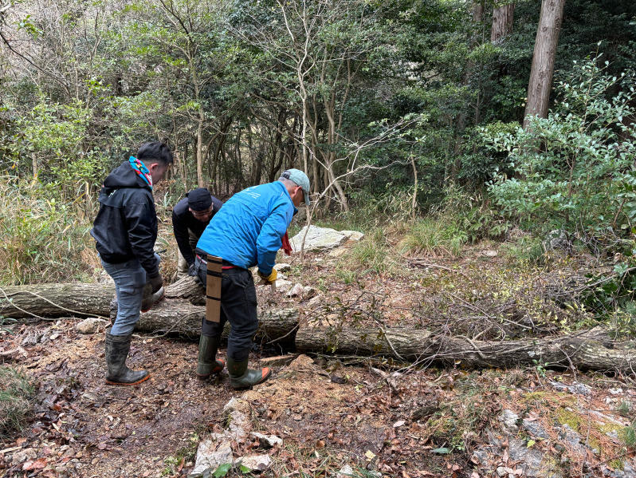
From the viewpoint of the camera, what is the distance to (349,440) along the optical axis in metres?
2.55

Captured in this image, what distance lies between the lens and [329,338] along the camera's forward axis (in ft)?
11.7

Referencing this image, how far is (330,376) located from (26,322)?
10.7 feet

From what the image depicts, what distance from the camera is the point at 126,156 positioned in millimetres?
10448

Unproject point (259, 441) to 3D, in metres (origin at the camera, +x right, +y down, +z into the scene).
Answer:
(-0.35, 1.21, 2.49)

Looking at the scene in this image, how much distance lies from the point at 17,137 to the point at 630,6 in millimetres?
10748

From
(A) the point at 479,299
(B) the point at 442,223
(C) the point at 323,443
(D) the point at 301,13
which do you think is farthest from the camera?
(D) the point at 301,13

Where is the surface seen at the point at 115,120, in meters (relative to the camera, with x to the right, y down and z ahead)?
(-4.35, -2.54, 8.98)

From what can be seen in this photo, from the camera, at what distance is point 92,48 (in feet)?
32.0

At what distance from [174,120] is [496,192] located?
8.06 m

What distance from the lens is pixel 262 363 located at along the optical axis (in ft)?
11.9

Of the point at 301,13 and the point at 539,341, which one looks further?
the point at 301,13

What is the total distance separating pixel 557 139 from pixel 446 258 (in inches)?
93.2

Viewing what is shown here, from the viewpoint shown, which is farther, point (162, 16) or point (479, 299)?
point (162, 16)

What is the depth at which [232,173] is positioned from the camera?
14.6m

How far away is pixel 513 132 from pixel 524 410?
6555 millimetres

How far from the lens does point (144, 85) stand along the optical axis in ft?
33.5

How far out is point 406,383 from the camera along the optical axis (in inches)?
126

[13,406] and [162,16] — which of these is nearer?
[13,406]

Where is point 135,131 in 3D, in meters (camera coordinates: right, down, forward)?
(-4.17, -2.45, 9.50)

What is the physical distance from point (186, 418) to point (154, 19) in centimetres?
937

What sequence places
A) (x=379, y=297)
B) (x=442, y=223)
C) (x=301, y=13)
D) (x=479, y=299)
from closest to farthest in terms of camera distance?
(x=479, y=299) < (x=379, y=297) < (x=442, y=223) < (x=301, y=13)

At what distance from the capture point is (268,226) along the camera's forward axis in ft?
9.52
